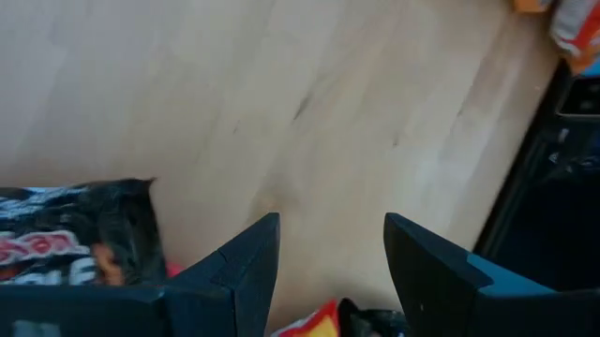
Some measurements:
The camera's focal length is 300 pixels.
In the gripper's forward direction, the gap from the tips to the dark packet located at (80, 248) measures 2 centimetres.
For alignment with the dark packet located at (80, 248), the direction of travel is left.
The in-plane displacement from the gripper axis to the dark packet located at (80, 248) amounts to 11 centimetres to the left and 2 centimetres down.
